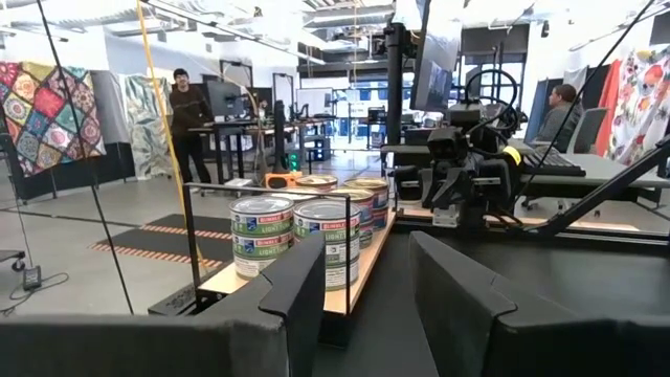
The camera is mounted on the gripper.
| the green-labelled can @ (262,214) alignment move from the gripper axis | Left: 10.5 centimetres, down: 11.5 centimetres |
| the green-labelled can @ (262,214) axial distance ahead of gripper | 29.1 centimetres |
